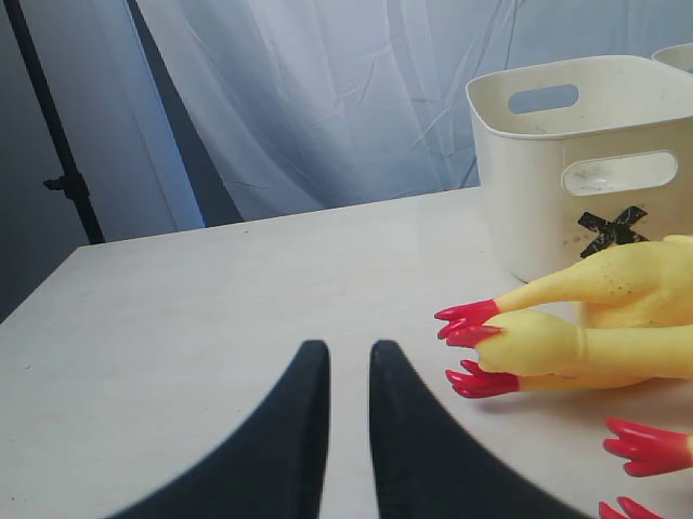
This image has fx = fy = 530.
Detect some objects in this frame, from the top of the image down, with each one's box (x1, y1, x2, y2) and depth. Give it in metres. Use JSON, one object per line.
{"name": "black metal stand", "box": [3, 0, 105, 244], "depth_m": 0.806}
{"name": "beige plastic bin", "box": [652, 43, 693, 72], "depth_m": 0.562}
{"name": "beige plastic bin", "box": [467, 56, 693, 281], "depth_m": 0.406}
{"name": "yellow rubber chicken", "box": [435, 236, 693, 398], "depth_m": 0.336}
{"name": "yellow rubber chicken", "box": [599, 418, 693, 519], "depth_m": 0.240}

